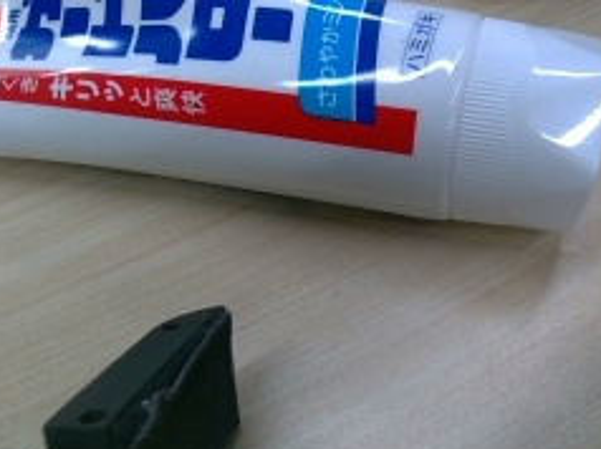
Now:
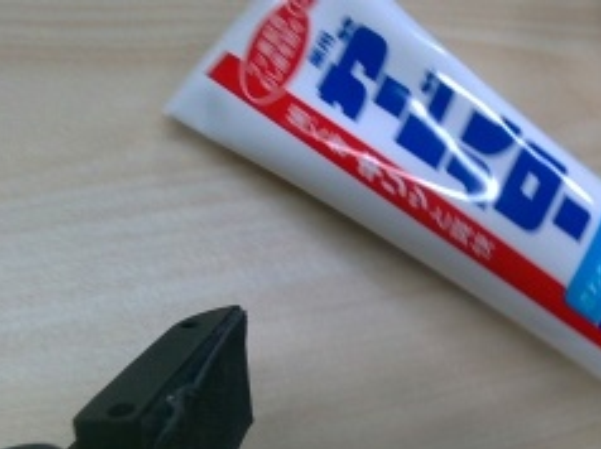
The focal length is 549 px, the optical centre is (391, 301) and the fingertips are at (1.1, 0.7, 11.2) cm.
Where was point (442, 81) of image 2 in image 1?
out of view
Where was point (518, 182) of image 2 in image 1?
[206, 22]
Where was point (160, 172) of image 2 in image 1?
out of view
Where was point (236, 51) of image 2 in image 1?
out of view
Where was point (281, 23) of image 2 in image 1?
out of view
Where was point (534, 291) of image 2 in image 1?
[269, 123]
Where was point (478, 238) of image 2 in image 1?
[185, 95]
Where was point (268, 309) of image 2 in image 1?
[33, 292]
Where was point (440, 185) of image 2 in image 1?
[131, 67]
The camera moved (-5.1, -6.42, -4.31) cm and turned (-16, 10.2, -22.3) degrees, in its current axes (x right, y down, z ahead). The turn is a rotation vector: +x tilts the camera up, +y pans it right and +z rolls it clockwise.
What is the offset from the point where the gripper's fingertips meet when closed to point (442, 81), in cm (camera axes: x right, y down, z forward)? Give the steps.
In image 1: out of view, so can't triangulate
Depth ~ 12.1 cm
Right of the camera = (x - centre x) * depth / focal length = (442 - 391) * 12.1 / 549 = 1.1 cm
Down from the camera = (y - centre y) * depth / focal length = (81 - 301) * 12.1 / 549 = -4.8 cm
Offset = (right, down, depth) - fingertips = (1.1, -4.8, 12.1) - (1.1, 0.7, 11.2) = (0.0, -5.5, 0.9) cm
Is that point where the fingertips would close? no
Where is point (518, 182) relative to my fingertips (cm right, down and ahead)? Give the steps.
In image 1: (206, 22)
Lens distortion: small
Corrected for the turn = (206, 22) rotated by (16, -10.2, 22.3) degrees = (229, -334)
Disparity in y = -334 - 182 = -516 px
Pixels from centre = -334 - 301 = -635 px
Depth = (focal length * move down - pixels from centre * move ahead) / disparity = (549 * (-6.42) - (-635) * (-4.31)) / (-516) = (-3524.58 - 2736.85) / (-516) = -6261.43 / (-516) = 12.1 cm
Right of the camera = (x - centre x) * depth / focal length = (518 - 391) * 12.1 / 549 = 2.8 cm
Down from the camera = (y - centre y) * depth / focal length = (182 - 301) * 12.1 / 549 = -2.6 cm
Offset = (right, down, depth) - fingertips = (2.8, -2.6, 12.1) - (1.1, 0.7, 11.2) = (1.7, -3.3, 0.9) cm
Is that point where the fingertips would close? no
